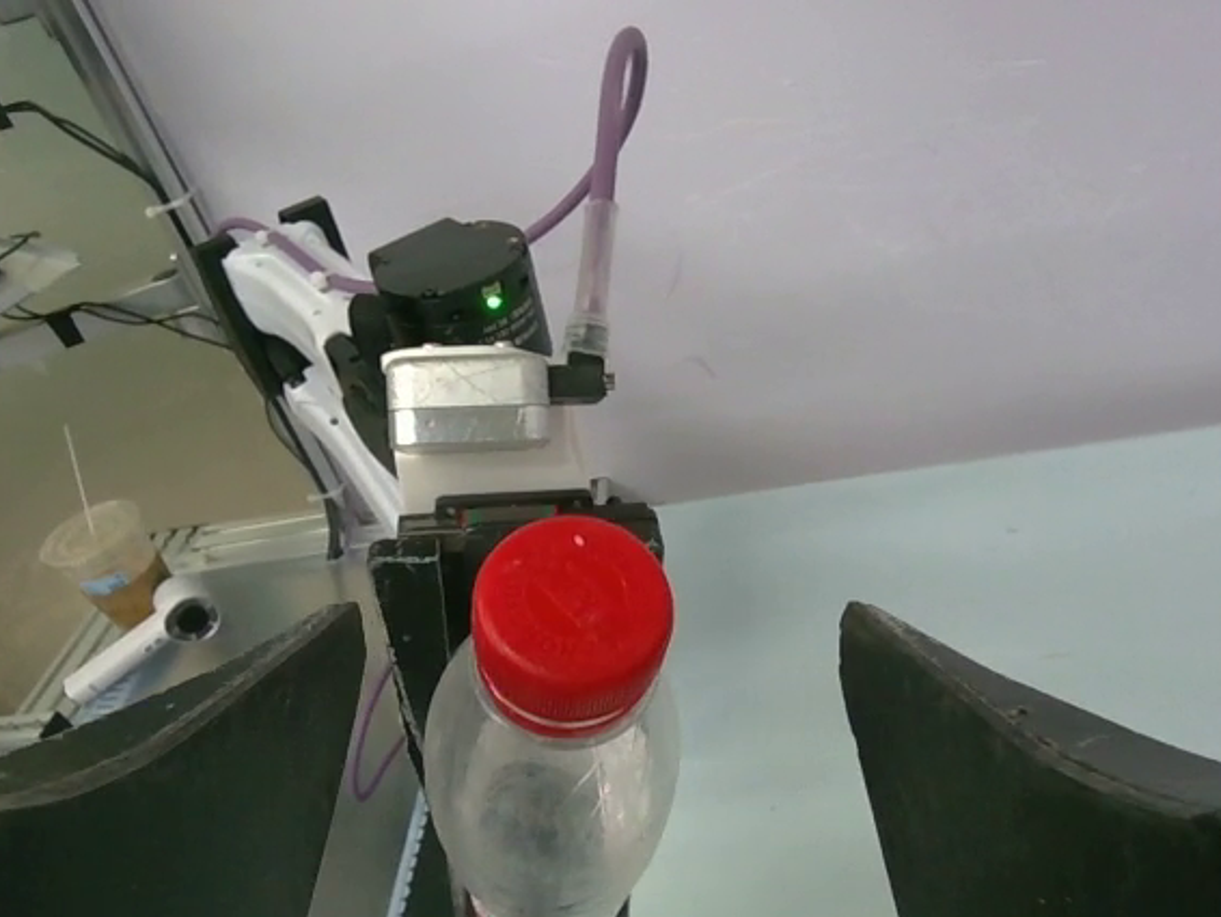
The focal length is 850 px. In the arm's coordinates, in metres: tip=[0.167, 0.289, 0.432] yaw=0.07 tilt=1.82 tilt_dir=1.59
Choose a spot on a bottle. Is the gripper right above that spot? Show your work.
Bottle: pixel (551, 728)
Where the gripper would land: (600, 618)
Offset right in the image ≈ -0.010 m
Offset up in the image ≈ -0.018 m
Image right, in the arm's axes = (cos(yaw), sin(yaw)) = (cos(0.07), sin(0.07)) = (0.998, 0.070)
Image up, in the arm's axes = (-sin(yaw), cos(yaw)) = (-0.070, 0.998)
Move = offset right × image right + offset up × image up = -0.010 × (0.998, 0.070) + (-0.018) × (-0.070, 0.998) = (-0.009, -0.019) m
Goal = tip + move = (0.167, 0.289) + (-0.009, -0.019) = (0.158, 0.270) m
Distance to move = √((-0.009)² + (-0.019)²) = 0.021 m
Lined up (within 0.02 m)? 0.021 ≥ 0.02, so no
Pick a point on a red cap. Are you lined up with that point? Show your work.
Red cap: pixel (570, 594)
Where the gripper would land: (600, 618)
Offset right in the image ≈ -0.003 m
Offset up in the image ≈ -0.010 m (as if seen from straight overhead; perspective puts the point's pixel above the landing spot)
Image right, in the arm's axes = (cos(yaw), sin(yaw)) = (cos(0.07), sin(0.07)) = (0.998, 0.070)
Image up, in the arm's axes = (-sin(yaw), cos(yaw)) = (-0.070, 0.998)
Move = offset right × image right + offset up × image up = -0.003 × (0.998, 0.070) + (-0.010) × (-0.070, 0.998) = (-0.002, -0.010) m
Goal = tip + move = (0.167, 0.289) + (-0.002, -0.010) = (0.165, 0.279) m
Distance to move = √((-0.002)² + (-0.010)²) = 0.010 m
Lined up (within 0.02 m)? 0.010 < 0.02, so yes
